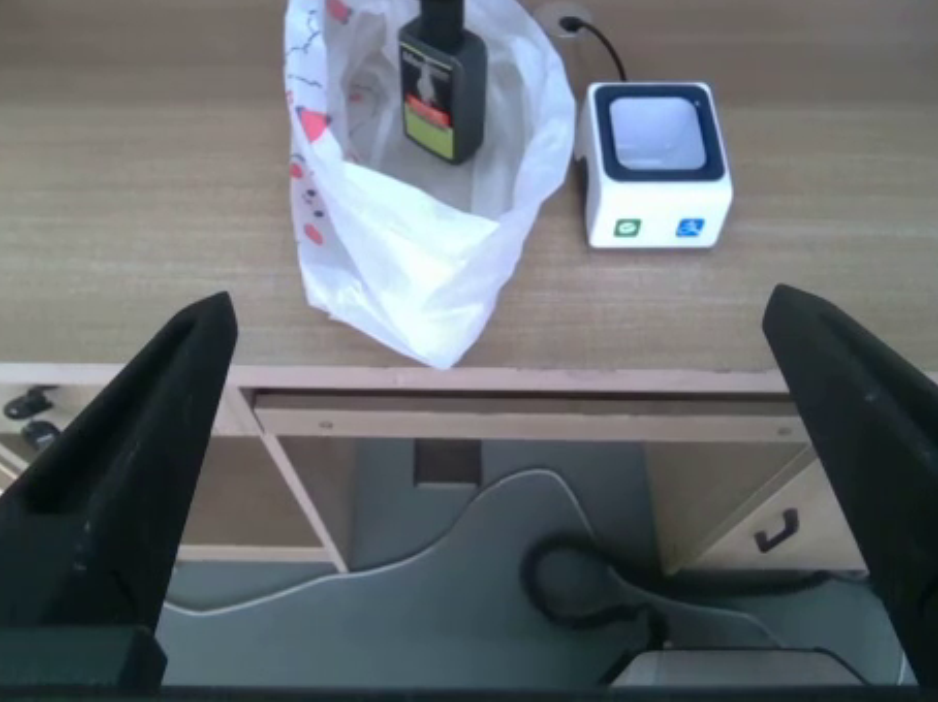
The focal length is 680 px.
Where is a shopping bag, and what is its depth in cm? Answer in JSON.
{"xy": [416, 248], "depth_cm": 36.4}
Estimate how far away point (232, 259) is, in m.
0.495
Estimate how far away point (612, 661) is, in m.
0.998
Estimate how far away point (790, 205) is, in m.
0.523
